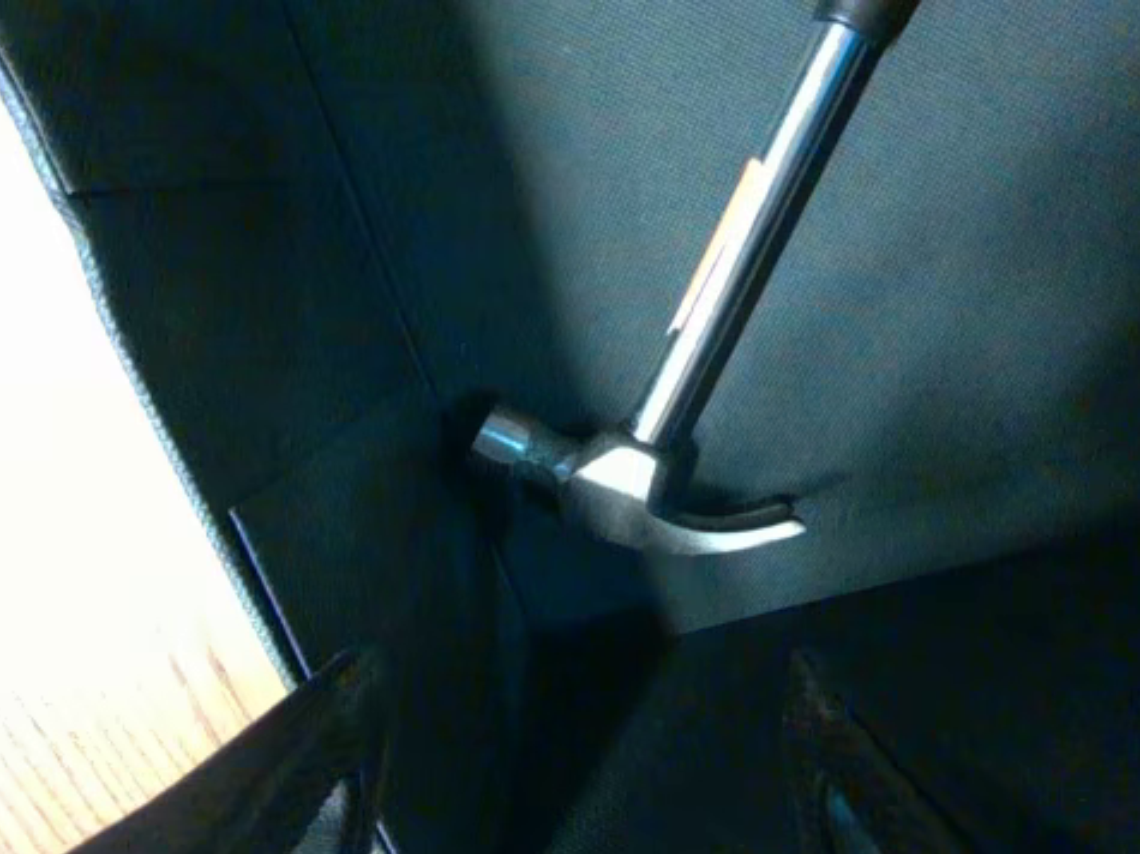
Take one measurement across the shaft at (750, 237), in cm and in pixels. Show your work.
Real size ≈ 1.2 cm
Endpoints: (722, 223), (778, 251)
Size in pixels = √((778 - 722)² + (251 - 223)²) = 63 px
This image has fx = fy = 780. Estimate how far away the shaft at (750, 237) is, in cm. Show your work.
Distance from the camera = focal length · real size / size in pixels = 780 · 1.2 / 63 = 14.9 cm
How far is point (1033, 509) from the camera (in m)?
0.166
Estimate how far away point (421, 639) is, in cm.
13.4
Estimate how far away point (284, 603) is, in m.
0.101
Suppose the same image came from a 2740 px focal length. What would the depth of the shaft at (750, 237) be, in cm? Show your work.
Distance from the camera = focal length · real size / size in pixels = 2740 · 1.2 / 63 = 52.2 cm
